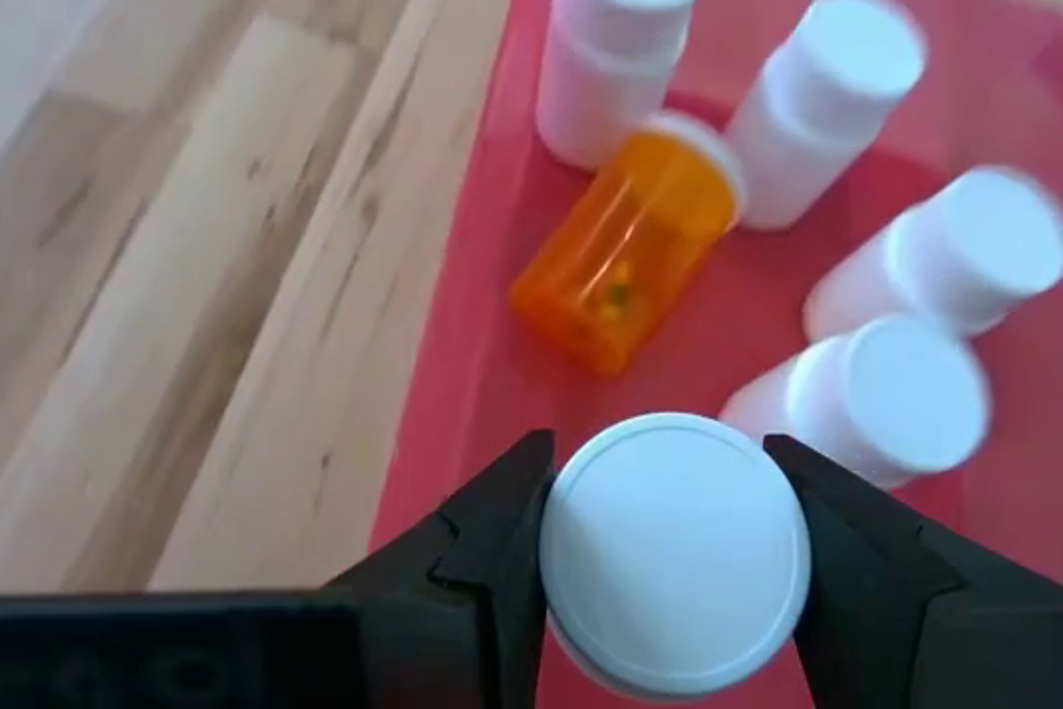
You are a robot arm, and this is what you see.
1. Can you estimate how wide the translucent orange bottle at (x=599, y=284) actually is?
approx. 4 cm
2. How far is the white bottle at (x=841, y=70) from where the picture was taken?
approx. 17 cm
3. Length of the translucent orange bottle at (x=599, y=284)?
approx. 7 cm
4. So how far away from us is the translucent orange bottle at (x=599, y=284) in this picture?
approx. 18 cm
